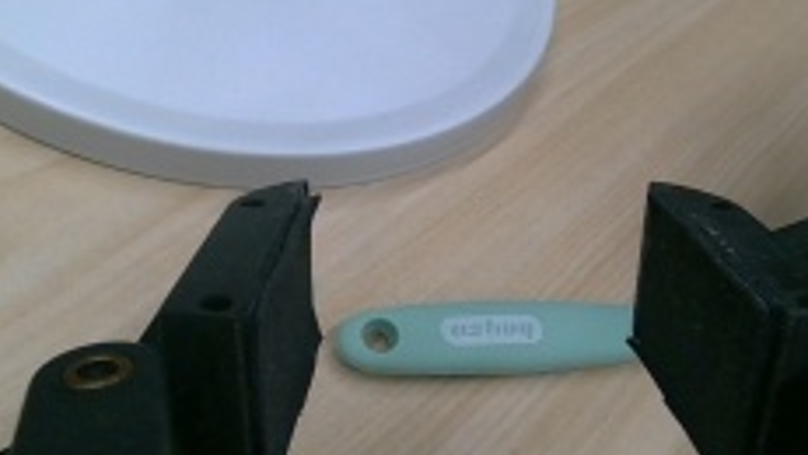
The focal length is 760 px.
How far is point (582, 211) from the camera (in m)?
0.214
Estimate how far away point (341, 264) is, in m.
0.179
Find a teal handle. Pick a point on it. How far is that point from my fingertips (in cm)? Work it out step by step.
Where the fingertips would meet: at (497, 258), depth ≈ 11.2 cm
Teal handle: at (477, 337), depth ≈ 16.8 cm
Forward = object depth - fingertip depth = 16.8 - 11.2 = 5.6 cm
Right of the fingertips ≈ 0.1 cm
Down from the fingertips ≈ 1.8 cm
Total distance = √(forward² + right² + down²) = √(5.6² + 0.1² + 1.8²) = 5.9 cm
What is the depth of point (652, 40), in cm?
27.8
